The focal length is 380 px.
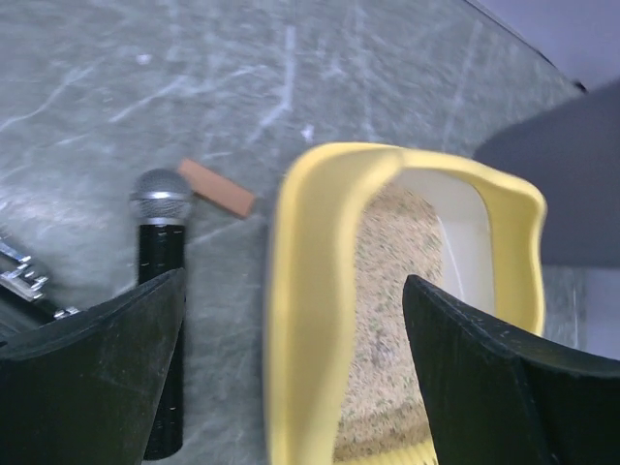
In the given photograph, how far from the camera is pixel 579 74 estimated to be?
2.408 feet

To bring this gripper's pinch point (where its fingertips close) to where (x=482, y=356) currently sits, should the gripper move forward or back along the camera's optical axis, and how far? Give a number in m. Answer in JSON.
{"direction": "back", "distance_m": 0.069}

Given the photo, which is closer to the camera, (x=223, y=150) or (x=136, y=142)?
(x=136, y=142)

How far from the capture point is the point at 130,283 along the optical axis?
0.327 meters

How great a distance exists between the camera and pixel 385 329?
431 millimetres

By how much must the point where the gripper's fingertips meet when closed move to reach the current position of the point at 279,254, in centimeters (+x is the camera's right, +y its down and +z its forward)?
(-1.7, -0.2, 15.0)

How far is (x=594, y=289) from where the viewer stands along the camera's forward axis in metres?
0.705

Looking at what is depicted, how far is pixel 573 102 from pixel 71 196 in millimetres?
555

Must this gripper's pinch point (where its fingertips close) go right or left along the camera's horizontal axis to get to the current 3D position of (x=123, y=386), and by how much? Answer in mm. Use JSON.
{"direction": "left", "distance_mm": 43}

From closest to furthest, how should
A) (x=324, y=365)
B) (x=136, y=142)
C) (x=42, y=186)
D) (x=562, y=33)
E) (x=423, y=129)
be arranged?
(x=324, y=365)
(x=42, y=186)
(x=136, y=142)
(x=423, y=129)
(x=562, y=33)

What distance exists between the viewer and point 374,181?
0.266m

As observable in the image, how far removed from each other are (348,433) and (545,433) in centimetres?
38.7

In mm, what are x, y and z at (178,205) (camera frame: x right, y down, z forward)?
(-105, -24, 307)

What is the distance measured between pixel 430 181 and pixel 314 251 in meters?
0.211

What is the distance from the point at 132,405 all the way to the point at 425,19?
604 millimetres

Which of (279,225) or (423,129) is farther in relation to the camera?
(423,129)

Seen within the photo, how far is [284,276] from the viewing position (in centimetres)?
30.0

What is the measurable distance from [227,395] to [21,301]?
7.57 inches

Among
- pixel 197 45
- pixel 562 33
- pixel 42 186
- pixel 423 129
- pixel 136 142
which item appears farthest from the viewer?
pixel 562 33

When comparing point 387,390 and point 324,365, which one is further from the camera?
point 387,390

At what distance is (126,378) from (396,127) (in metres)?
0.461

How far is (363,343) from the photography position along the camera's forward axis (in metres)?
0.418

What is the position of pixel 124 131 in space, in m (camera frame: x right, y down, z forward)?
(-0.164, -0.092, 0.335)

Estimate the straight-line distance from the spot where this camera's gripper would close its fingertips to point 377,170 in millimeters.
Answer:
145

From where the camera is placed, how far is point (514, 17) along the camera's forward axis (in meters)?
0.623

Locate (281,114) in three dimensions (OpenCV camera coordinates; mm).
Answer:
(-29, -131, 412)

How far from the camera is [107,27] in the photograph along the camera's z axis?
335 mm
